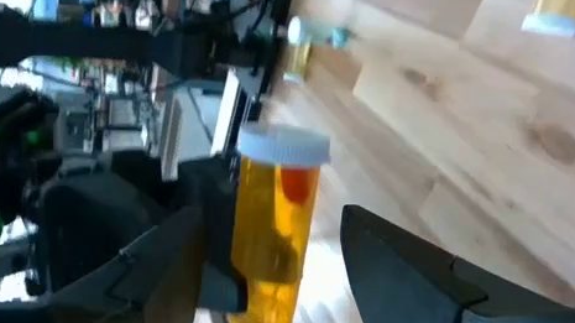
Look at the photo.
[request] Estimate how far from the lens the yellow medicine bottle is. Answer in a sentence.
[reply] The depth of the yellow medicine bottle is 111 mm.
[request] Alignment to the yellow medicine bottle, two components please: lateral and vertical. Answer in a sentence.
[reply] Lining the jaws up with the yellow medicine bottle requires a translation of 2 mm right and 7 mm up.
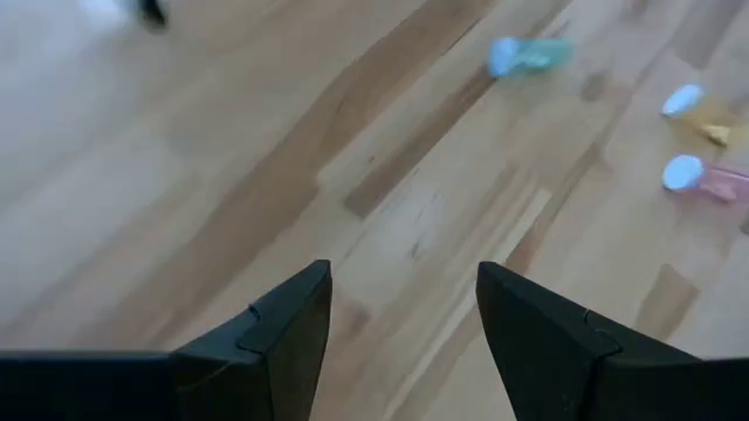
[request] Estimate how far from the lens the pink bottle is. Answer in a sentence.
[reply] The depth of the pink bottle is 276 mm.
